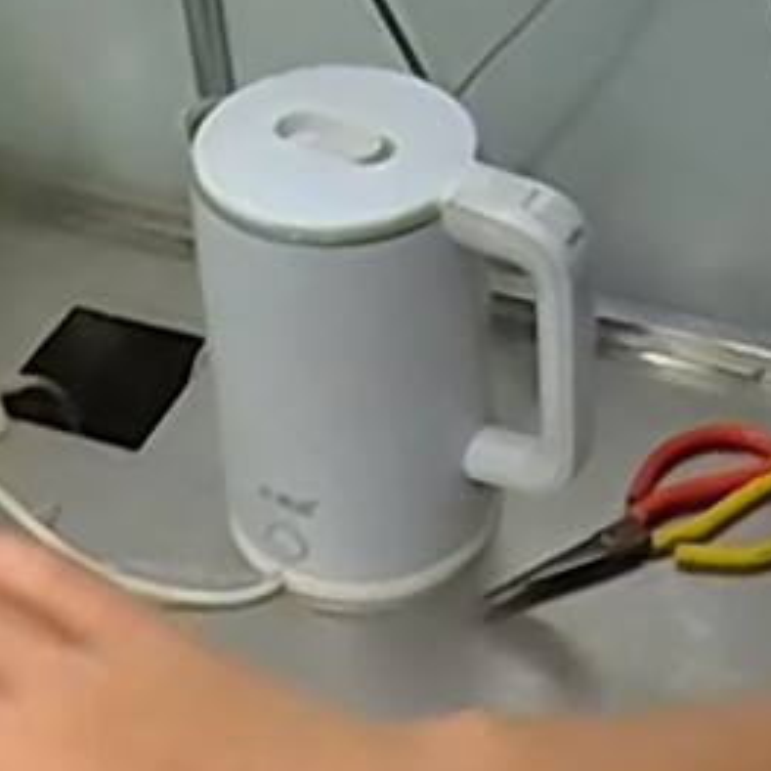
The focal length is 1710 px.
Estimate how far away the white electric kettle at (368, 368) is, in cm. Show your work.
Edge pixels: (385, 69), (385, 602)
Real size ≈ 25.3 cm
Size in pixels = 602 - 69 = 533 px
Depth = focal length · real size / size in pixels = 1710 · 25.3 / 533 = 81.2 cm
